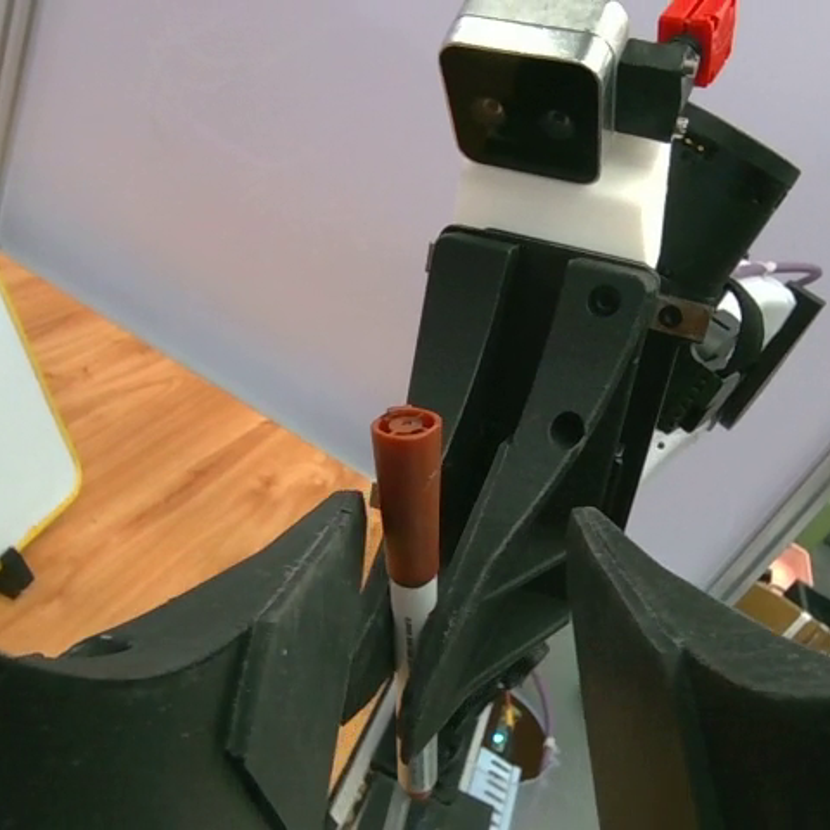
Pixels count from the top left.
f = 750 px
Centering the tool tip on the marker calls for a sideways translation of 1 cm to the left.
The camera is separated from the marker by 13 cm.
